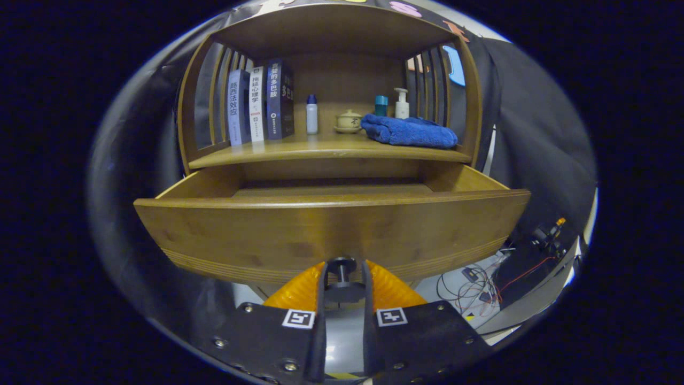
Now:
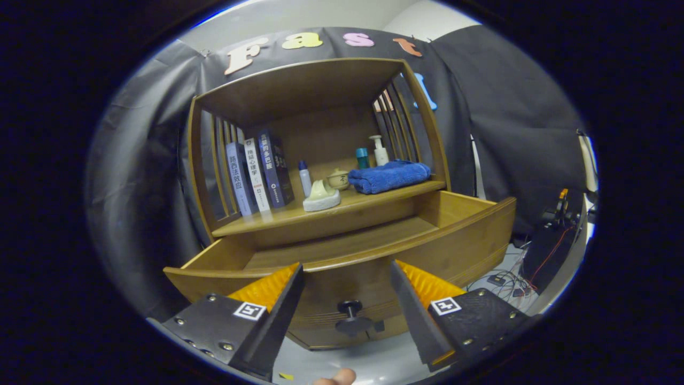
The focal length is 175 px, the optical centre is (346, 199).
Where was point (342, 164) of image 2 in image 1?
[357, 108]
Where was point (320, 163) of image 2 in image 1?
[332, 102]
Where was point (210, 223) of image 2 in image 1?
[189, 154]
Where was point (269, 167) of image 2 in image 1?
[273, 95]
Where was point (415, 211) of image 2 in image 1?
[420, 177]
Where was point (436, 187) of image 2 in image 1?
[460, 160]
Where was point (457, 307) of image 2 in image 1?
on the gripper
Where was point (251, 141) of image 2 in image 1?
[259, 69]
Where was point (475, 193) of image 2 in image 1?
hidden
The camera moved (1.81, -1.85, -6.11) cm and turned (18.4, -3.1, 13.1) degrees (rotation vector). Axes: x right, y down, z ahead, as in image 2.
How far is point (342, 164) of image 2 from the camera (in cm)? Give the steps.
In image 1: (357, 108)
Lens distortion: too large to triangulate
Depth by eye ≈ 67.2 cm
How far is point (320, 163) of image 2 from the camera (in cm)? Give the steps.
In image 1: (332, 102)
Lens distortion: too large to triangulate
Depth by eye ≈ 65.9 cm
